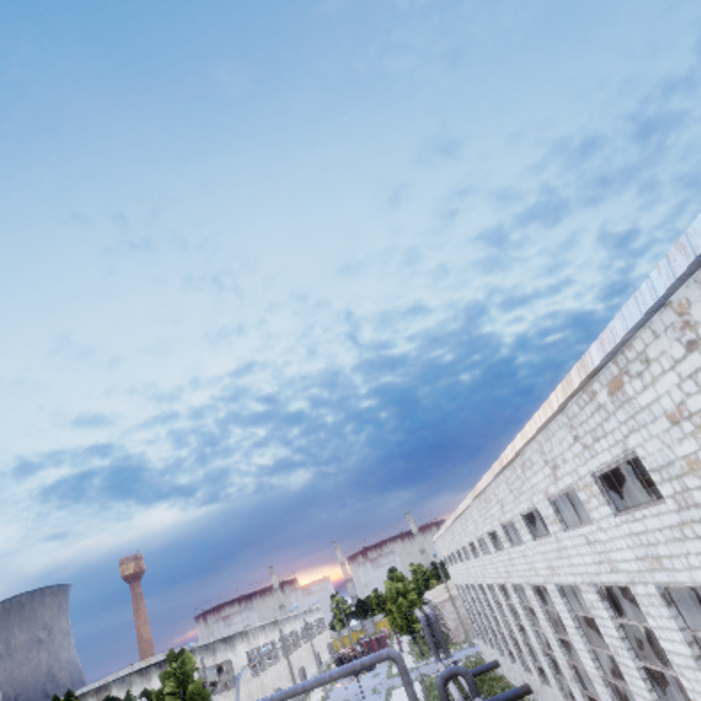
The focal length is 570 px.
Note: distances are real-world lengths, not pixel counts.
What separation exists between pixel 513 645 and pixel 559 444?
2707 centimetres

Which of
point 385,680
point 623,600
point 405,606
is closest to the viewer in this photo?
point 623,600

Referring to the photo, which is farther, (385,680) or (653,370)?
(385,680)

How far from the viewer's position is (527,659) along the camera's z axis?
34259 millimetres

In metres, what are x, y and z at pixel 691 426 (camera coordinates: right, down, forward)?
(5.44, 1.15, 9.80)

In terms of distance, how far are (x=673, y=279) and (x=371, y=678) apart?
78.6 metres

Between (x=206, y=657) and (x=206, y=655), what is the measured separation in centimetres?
15

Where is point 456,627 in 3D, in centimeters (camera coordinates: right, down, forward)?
(1286, 3416, 7642)

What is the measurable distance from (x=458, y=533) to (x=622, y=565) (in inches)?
1110

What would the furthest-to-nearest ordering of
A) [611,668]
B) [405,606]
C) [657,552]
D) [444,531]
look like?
1. [405,606]
2. [444,531]
3. [611,668]
4. [657,552]

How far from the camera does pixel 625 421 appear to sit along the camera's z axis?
11.8 meters

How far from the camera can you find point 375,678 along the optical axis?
73.9 metres

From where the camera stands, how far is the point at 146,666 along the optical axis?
6026cm

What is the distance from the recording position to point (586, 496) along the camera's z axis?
50.9 feet

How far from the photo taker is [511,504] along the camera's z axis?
23.7 meters

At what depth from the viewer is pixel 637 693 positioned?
706 inches

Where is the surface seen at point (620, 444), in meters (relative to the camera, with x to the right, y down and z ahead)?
(5.51, 1.85, 12.49)

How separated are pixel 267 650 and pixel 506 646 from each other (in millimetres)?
16645

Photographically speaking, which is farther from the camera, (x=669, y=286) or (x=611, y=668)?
(x=611, y=668)

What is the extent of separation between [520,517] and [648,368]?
1423cm

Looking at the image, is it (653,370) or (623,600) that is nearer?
(653,370)

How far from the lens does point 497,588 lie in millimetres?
34920

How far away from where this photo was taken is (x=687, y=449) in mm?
10182
